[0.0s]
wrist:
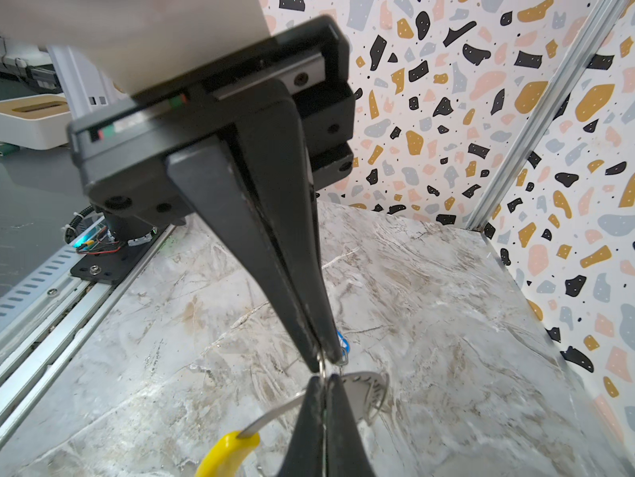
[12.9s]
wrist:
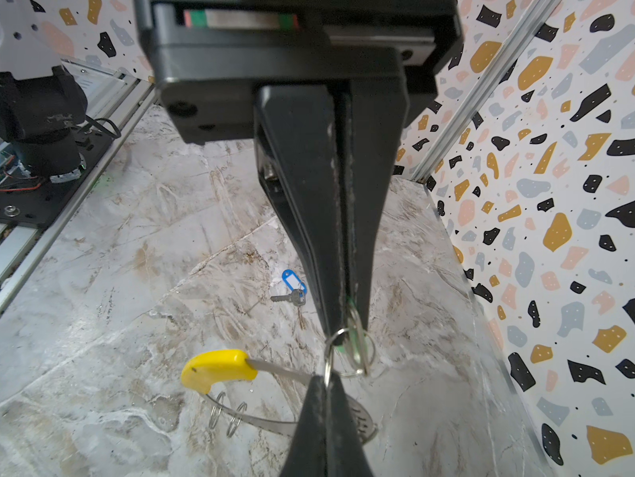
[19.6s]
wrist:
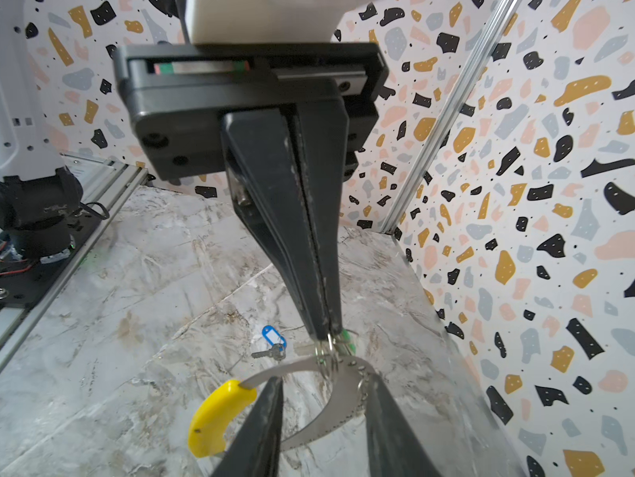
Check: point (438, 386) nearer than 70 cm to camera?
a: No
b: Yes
b: Yes
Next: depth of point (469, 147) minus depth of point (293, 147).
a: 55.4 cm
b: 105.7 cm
a: 55.4 cm
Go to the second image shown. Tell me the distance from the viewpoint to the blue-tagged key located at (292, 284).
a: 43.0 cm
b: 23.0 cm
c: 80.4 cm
a: 43.0 cm
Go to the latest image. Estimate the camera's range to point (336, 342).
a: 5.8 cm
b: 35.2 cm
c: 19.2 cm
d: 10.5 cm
d: 10.5 cm
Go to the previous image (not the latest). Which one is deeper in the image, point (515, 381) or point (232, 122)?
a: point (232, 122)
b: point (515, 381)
b: point (515, 381)
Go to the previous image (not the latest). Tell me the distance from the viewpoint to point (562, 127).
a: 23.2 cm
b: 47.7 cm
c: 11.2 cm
b: 47.7 cm
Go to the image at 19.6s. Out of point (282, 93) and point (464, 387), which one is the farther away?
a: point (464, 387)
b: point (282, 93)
a: point (464, 387)
